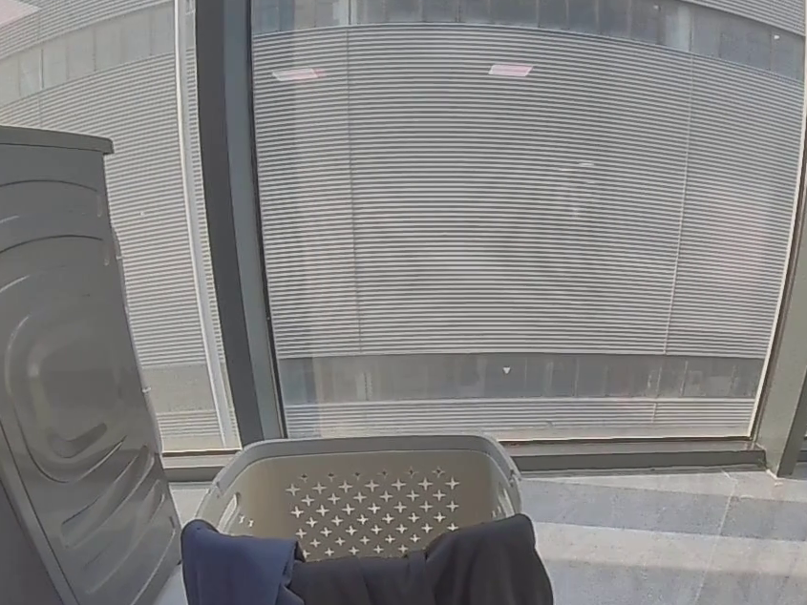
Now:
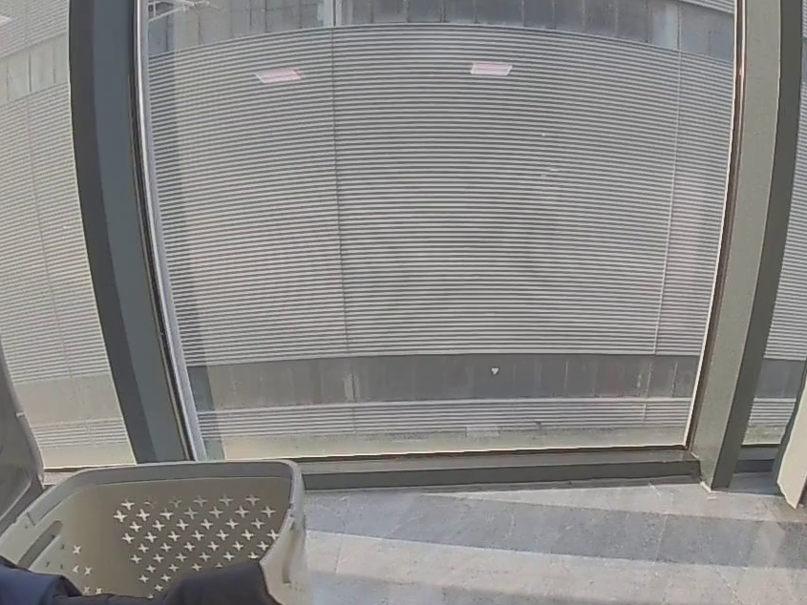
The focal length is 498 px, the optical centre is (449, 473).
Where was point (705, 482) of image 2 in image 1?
[771, 470]
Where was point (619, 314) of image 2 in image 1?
[700, 315]
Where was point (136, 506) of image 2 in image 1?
[312, 478]
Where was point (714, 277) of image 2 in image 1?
[779, 285]
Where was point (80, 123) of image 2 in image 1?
[207, 100]
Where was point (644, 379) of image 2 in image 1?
[717, 375]
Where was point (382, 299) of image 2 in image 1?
[491, 293]
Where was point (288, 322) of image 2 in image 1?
[399, 311]
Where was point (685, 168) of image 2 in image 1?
[761, 184]
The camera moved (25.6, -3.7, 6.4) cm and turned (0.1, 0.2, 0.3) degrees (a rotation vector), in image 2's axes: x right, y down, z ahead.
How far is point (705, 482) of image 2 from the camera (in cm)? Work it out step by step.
Same point in image 1: (771, 470)
Lens distortion: too large to triangulate
Depth by eye ≈ 128.5 cm
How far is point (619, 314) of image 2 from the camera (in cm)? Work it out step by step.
Same point in image 1: (700, 315)
Lens distortion: too large to triangulate
Depth by eye ≈ 119.8 cm
